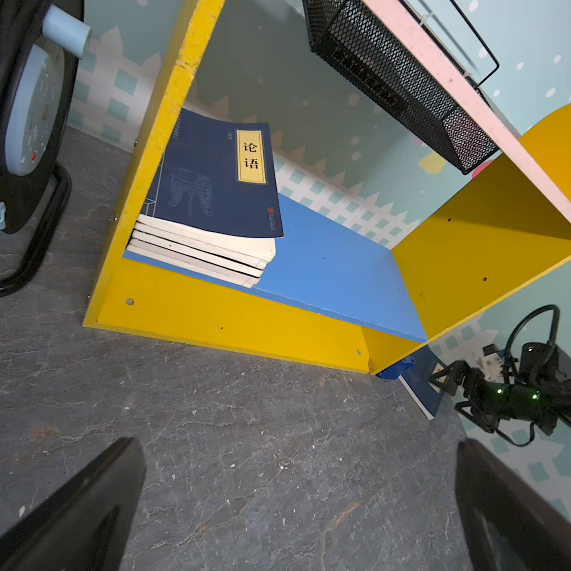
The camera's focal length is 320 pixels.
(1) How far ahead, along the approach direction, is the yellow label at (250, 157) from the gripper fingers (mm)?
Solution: 330 mm
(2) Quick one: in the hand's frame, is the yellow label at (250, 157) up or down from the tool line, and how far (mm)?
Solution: 36 mm up
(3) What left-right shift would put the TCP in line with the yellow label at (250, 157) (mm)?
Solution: 52 mm to the left
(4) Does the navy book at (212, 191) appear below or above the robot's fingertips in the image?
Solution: above
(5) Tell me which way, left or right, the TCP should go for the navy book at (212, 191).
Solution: left
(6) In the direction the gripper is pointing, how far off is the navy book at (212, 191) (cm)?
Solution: 26.2 cm
